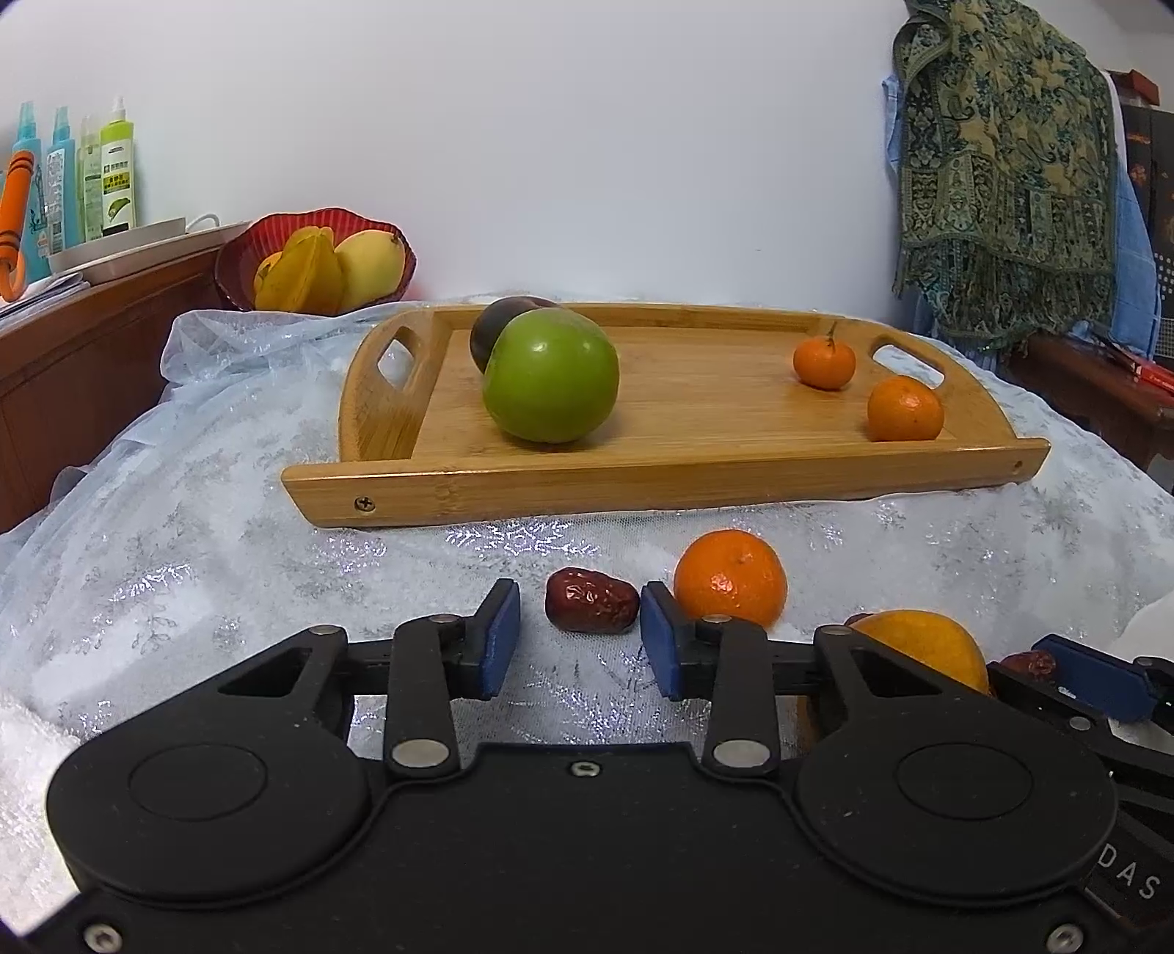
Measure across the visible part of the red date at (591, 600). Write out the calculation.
Physical size ≈ 1.9 cm
Edges: (589, 634), (594, 571)
Apparent size = √((594 − 589)² + (634 − 571)²) = 63 px
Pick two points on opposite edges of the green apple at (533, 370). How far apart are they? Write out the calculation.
Physical size ≈ 5.8 cm
Edges: (480, 370), (618, 370)
Apparent size = 618 − 480 = 138 px
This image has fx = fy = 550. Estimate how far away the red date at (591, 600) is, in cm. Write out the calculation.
Distance from the camera = focal length × physical size ÷ apparent size = 550 × 1.9 ÷ 63 = 16.6 cm
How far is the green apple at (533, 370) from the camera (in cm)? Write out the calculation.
Distance from the camera = focal length × physical size ÷ apparent size = 550 × 5.8 ÷ 138 = 23.1 cm
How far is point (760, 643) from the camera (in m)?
0.092
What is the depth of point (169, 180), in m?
0.520
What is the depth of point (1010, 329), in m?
0.617
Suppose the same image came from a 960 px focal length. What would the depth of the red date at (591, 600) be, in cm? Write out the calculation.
Distance from the camera = focal length × physical size ÷ apparent size = 960 × 1.9 ÷ 63 = 29.0 cm
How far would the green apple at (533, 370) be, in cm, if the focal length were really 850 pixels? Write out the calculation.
Distance from the camera = focal length × physical size ÷ apparent size = 850 × 5.8 ÷ 138 = 35.7 cm
